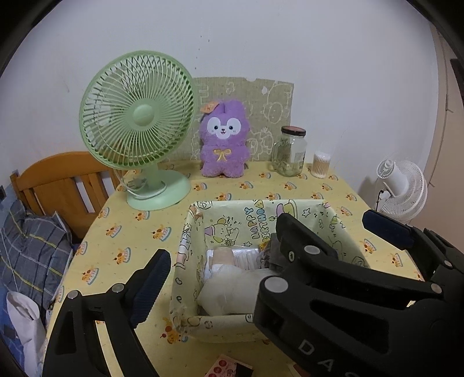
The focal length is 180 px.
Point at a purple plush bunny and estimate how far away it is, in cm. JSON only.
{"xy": [224, 128], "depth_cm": 44.5}
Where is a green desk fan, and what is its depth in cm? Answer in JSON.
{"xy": [139, 105], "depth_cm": 21.5}
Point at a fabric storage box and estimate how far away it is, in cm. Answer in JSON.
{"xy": [228, 223], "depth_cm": 24.2}
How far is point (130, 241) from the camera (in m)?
0.29
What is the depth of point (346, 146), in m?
0.59
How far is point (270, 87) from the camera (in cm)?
45.8
